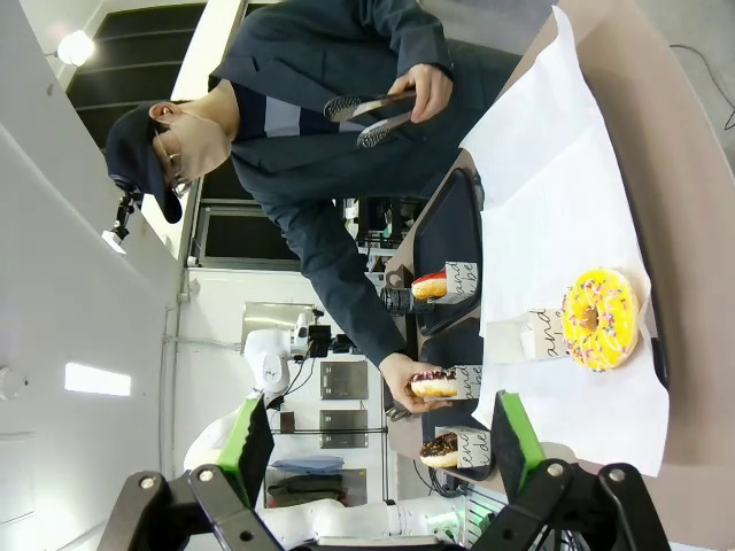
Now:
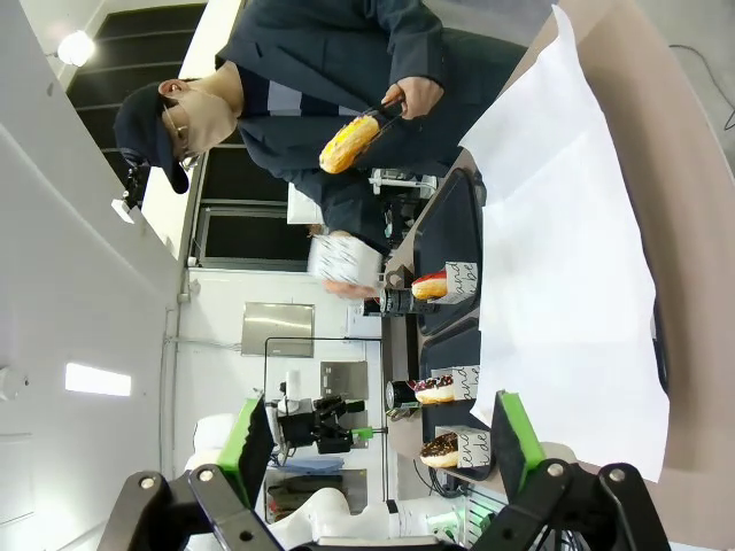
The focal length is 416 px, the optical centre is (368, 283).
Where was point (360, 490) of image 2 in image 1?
[359, 490]
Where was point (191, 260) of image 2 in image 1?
[190, 259]
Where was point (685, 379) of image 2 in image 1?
[684, 376]
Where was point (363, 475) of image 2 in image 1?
[362, 475]
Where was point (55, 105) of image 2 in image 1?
[55, 105]
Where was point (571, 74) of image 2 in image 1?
[570, 75]
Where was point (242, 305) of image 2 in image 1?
[242, 305]
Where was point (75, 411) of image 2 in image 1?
[75, 411]
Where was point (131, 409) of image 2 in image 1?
[131, 409]
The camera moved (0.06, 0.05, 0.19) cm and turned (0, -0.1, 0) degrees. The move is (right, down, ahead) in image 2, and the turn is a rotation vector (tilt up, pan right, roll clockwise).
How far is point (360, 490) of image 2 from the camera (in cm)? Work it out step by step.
In image 1: (359, 490)
Lens distortion: too large to triangulate
Depth ≈ 349.5 cm
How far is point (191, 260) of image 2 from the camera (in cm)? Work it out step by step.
In image 1: (190, 259)
Lens distortion: too large to triangulate
Depth ≈ 388.6 cm
